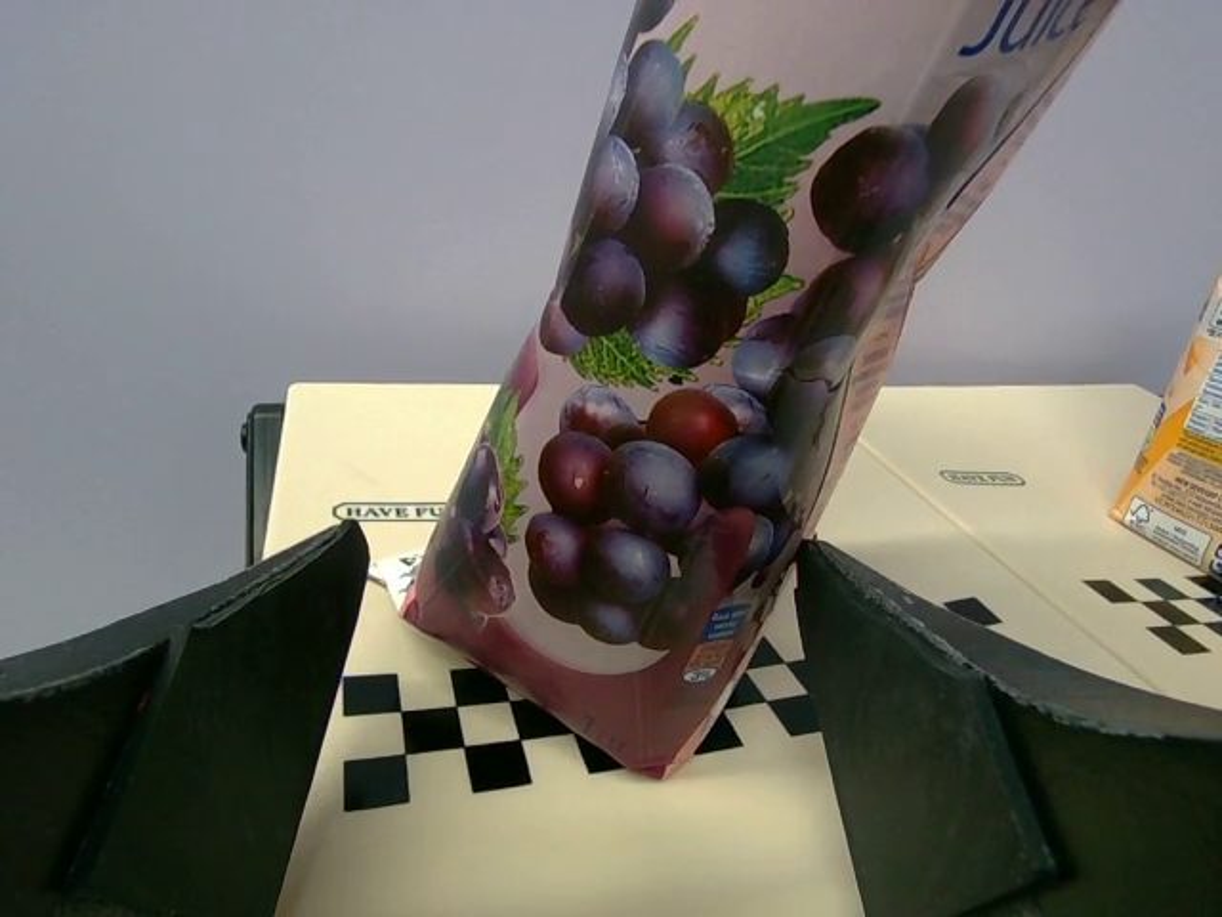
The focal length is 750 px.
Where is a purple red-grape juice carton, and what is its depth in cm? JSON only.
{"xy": [795, 151], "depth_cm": 9.8}
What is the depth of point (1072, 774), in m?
0.060
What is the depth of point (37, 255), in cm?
28.9
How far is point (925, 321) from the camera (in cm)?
40.5
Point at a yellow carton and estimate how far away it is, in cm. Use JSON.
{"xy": [1169, 505], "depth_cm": 27.4}
